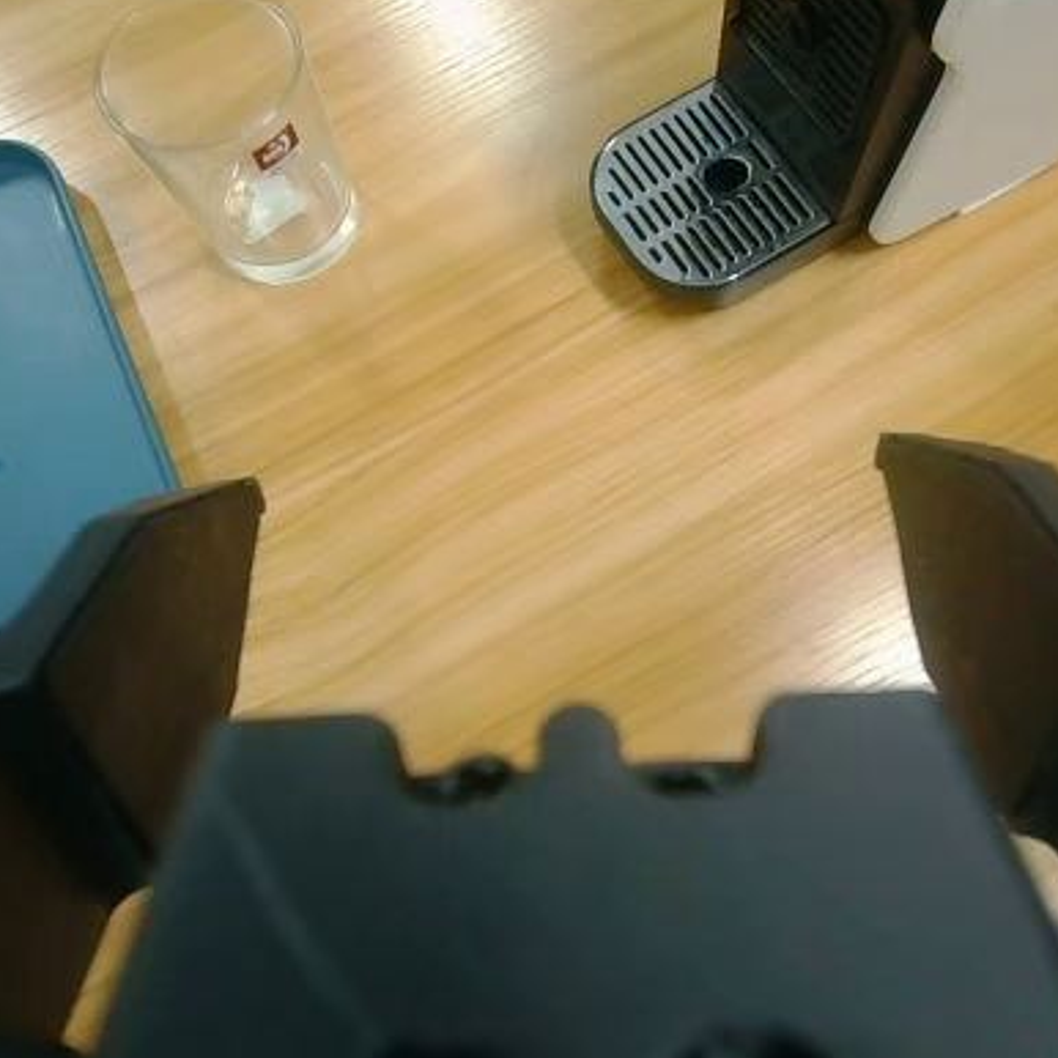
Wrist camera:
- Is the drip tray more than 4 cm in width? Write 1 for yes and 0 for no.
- 1
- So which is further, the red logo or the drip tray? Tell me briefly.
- It's the drip tray.
